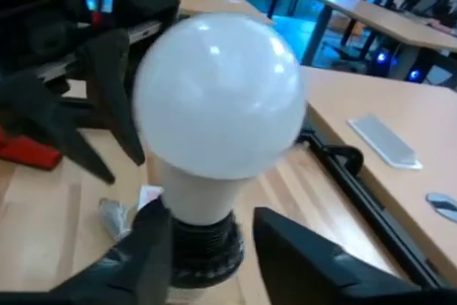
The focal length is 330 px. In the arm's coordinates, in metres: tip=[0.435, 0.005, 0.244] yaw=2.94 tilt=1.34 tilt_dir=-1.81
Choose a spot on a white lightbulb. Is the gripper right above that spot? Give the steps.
White lightbulb: at (251, 90)
Spot straight below the gripper: below the image
Error right in the image ≈ 0.001 m
Error up in the image ≈ 0.012 m
Image right, in the arm's axes = (cos(yaw), sin(yaw)) = (cos(2.94), sin(2.94)) = (-0.980, 0.200)
Image up, in the arm's axes = (-sin(yaw), cos(yaw)) = (-0.200, -0.980)
Move = error right * image right + error up * image up = 0.001 * (-0.980, 0.200) + 0.012 * (-0.200, -0.980) = (-0.003, -0.012) m
Target = tip + move = (0.435, 0.005) + (-0.003, -0.012) = (0.432, -0.007) m
Distance to move = sqrt((-0.003)^2 + (-0.012)^2) = 0.012 m
Lined up (within 0.02 m)? 0.012 < 0.02, so yes
